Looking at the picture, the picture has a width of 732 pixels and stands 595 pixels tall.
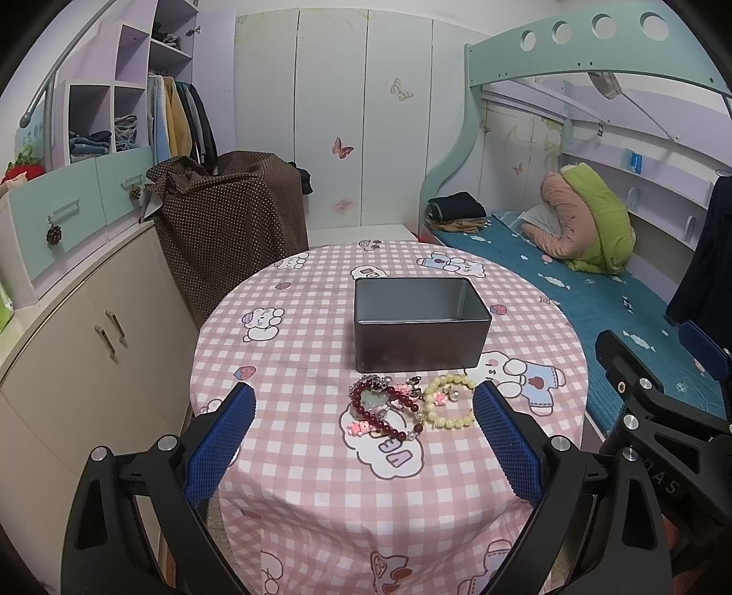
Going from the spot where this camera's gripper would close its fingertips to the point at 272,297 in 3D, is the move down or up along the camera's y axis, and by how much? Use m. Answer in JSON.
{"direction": "up", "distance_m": 0.050}

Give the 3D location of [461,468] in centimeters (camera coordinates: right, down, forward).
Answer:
(8.2, 13.9, 20.7)

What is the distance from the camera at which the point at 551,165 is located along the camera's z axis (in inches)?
64.32

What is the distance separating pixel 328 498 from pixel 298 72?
1800 millimetres

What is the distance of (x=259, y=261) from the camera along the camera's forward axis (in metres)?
0.936

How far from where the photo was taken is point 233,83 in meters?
1.092

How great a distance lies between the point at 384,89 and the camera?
1.294 m

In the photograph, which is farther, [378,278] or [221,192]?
[221,192]

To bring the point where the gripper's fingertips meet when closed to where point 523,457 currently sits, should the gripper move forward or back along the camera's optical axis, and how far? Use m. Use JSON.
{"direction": "back", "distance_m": 0.065}

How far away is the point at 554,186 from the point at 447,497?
1.727 m

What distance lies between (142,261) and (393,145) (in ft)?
4.752

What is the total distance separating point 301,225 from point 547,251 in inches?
52.03

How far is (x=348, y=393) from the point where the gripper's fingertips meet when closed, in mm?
164

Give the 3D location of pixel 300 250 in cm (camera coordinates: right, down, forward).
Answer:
(-30.6, -26.3, 126.6)

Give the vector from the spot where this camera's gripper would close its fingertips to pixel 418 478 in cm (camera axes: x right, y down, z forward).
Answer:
(4.3, 10.8, 7.2)

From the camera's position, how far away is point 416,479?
0.202m

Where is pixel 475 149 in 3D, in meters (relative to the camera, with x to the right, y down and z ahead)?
(0.709, -1.028, 1.552)

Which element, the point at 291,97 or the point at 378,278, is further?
the point at 291,97

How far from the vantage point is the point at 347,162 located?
4.992 feet

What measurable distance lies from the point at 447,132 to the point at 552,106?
93.8 centimetres

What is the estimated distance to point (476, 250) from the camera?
4.378ft

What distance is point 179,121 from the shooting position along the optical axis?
2.729 feet

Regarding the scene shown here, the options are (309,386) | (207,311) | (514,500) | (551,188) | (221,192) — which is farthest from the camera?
(551,188)

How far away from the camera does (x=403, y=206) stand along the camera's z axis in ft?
5.660

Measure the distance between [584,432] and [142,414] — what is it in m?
1.280

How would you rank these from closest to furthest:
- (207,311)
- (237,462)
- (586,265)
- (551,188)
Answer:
(237,462), (207,311), (586,265), (551,188)
